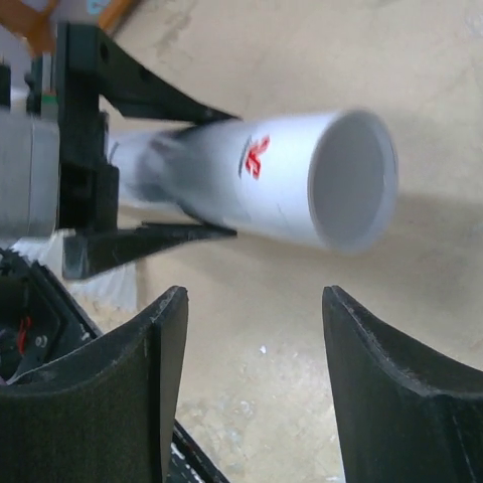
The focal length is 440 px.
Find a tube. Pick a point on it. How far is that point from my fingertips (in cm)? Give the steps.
Where the fingertips would meet: at (255, 293), depth ≈ 15.0 cm
Tube: at (282, 178), depth ≈ 20.3 cm
Ahead = object depth - fingertip depth = 20.3 - 15.0 = 5.3 cm
Right of the fingertips ≈ 1.2 cm
Down from the fingertips ≈ -4.8 cm
Straight-line distance = √(ahead² + right² + down²) = √(5.3² + 1.2² + (-4.8)²) = 7.3 cm
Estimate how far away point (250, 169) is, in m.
0.22
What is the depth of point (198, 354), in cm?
36.1
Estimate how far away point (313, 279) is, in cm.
30.9
